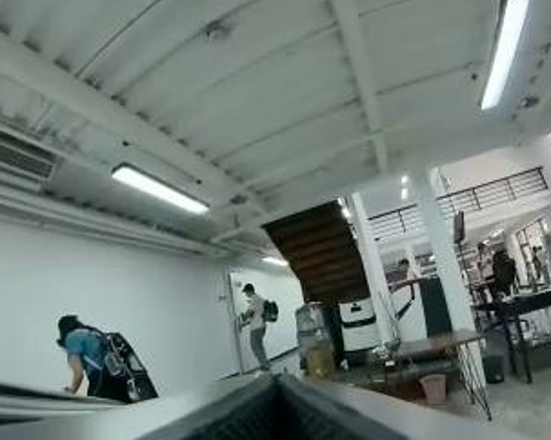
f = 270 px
the spot at pixel (146, 166) to the spot at pixel (60, 68) depth separation: 3.5 ft
closer to viewer the spot at pixel (186, 164) vs the spot at pixel (206, 255): The spot at pixel (186, 164)
the spot at pixel (73, 106) depth: 5.1 ft
